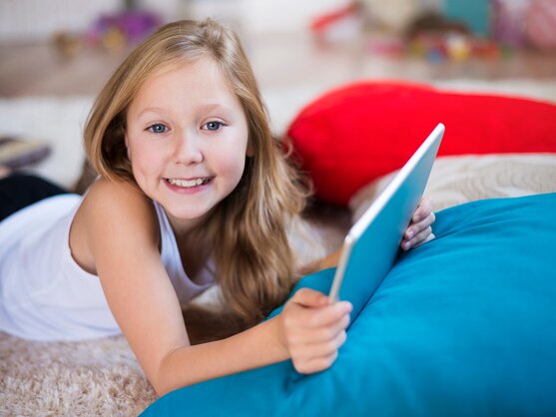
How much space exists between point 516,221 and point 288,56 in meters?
3.01

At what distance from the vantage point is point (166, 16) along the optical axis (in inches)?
179

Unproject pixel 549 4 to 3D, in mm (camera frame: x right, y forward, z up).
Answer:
(1503, 3546, 1130)

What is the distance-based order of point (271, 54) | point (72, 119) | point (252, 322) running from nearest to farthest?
point (252, 322) → point (72, 119) → point (271, 54)

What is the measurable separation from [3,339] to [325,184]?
2.61 ft

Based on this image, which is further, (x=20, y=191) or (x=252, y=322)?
(x=20, y=191)

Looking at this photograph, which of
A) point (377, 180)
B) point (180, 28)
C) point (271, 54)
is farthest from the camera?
point (271, 54)

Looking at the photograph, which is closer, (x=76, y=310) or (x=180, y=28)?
(x=180, y=28)

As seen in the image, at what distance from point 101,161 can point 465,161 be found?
27.8 inches

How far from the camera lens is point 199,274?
1235mm

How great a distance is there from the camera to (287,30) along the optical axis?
471cm

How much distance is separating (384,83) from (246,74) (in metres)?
0.75

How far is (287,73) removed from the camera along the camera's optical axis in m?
3.30

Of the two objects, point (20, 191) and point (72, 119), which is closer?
point (20, 191)

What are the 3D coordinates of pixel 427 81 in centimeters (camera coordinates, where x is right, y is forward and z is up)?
(71, 303, 60)

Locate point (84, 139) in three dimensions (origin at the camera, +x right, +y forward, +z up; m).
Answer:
(-0.33, 1.07, 0.12)

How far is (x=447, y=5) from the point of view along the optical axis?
4.19 meters

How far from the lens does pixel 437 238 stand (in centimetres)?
99

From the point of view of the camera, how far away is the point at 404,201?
31.6 inches

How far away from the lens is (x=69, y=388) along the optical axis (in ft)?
3.33

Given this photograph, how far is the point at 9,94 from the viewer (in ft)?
9.51

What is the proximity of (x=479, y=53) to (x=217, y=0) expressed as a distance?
5.87 ft

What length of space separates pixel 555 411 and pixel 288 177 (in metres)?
0.68
